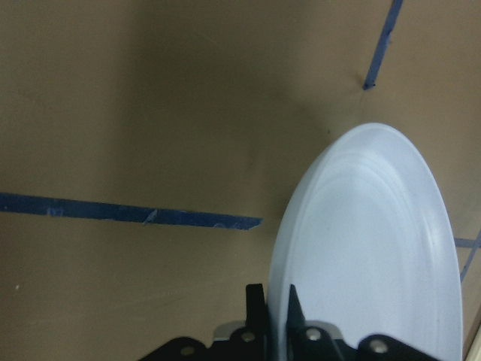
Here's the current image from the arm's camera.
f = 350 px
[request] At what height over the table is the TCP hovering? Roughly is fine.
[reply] I'd estimate 9 centimetres.
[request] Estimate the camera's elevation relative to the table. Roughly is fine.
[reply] The camera is at 20 centimetres.
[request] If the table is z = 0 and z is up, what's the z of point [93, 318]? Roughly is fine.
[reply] It's 0 centimetres up.
